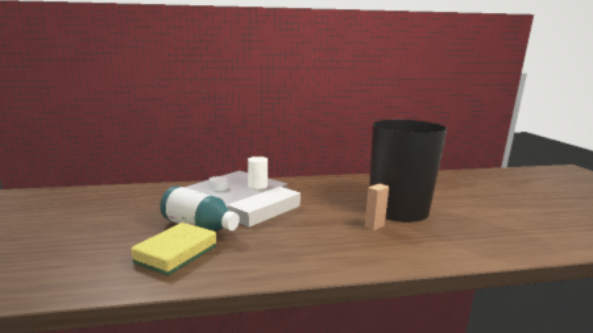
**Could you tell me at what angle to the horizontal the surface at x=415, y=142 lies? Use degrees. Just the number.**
88

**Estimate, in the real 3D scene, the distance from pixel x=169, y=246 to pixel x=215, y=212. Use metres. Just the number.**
0.108

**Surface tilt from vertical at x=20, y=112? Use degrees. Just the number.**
0

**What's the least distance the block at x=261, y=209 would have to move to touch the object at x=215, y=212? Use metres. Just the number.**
0.028

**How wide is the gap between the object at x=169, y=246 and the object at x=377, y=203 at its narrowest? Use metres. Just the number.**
0.276

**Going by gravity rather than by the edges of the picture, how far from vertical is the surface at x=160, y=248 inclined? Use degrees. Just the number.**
90

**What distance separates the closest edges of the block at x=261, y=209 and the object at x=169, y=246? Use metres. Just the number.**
0.093

